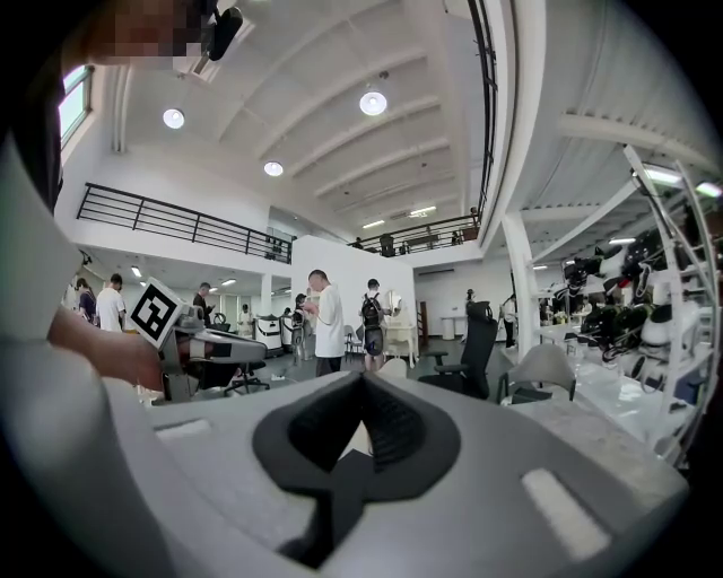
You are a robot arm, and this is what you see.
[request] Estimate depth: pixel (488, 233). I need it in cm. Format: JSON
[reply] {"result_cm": 308.3}
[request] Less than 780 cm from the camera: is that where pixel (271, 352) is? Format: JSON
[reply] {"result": true}
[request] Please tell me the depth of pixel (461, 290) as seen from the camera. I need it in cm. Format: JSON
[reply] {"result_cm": 504.9}
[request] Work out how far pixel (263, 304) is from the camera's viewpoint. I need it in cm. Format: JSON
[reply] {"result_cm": 470.1}
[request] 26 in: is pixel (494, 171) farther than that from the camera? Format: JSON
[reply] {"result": true}
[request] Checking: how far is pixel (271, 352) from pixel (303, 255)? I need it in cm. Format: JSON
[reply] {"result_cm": 299.0}
